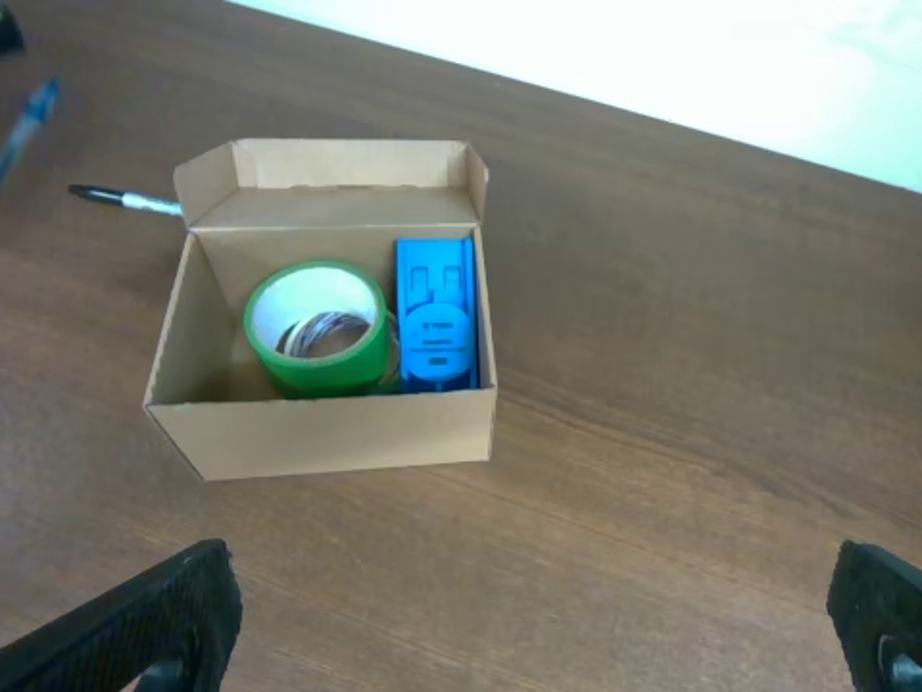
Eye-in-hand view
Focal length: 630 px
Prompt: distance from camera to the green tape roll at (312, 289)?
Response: 43.9 centimeters

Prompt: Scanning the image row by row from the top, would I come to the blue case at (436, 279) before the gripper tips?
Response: yes

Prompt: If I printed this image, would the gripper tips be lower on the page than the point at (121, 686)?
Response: no

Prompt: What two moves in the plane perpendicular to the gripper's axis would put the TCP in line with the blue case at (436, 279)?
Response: left 7.4 centimeters and down 6.8 centimeters

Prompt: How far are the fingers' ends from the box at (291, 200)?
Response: 42.2 centimeters

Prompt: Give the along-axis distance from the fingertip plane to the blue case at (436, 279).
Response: 34.0 centimeters

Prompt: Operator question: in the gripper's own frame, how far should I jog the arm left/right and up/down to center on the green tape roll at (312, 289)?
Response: left 16.3 centimeters and down 7.6 centimeters

